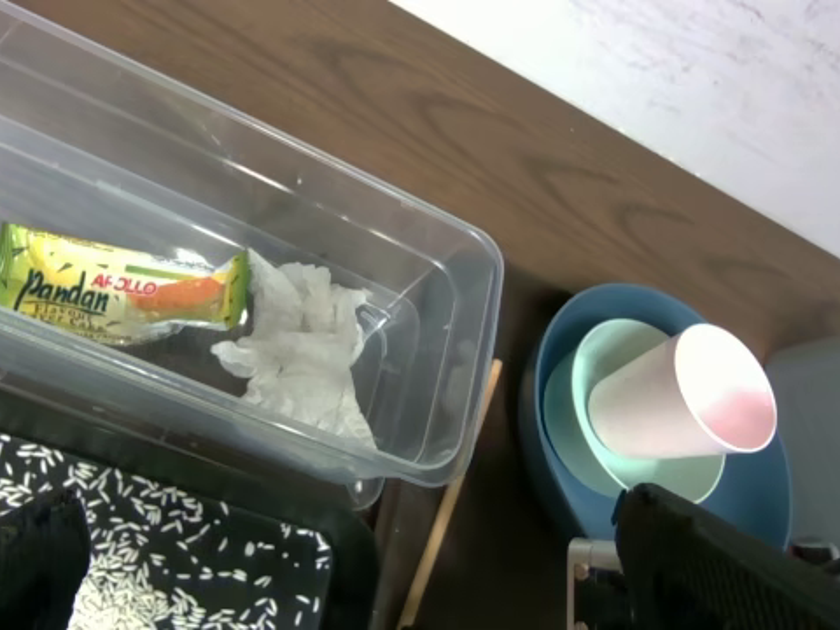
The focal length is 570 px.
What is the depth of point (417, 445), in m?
0.278
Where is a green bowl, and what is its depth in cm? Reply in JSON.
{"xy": [618, 340], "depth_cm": 36.9}
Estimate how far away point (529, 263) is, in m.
0.438
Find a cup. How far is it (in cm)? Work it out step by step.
Location: (685, 405)
Opposite edges: (676, 336), (685, 455)
Span in pixels = √((685 − 676)² + (455 − 336)²) = 119 px
True span ≈ 6.8 cm
Distance = focal length × true span ÷ span in pixels = 570 × 6.8 ÷ 119 = 32.6 cm
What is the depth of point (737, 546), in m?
0.070
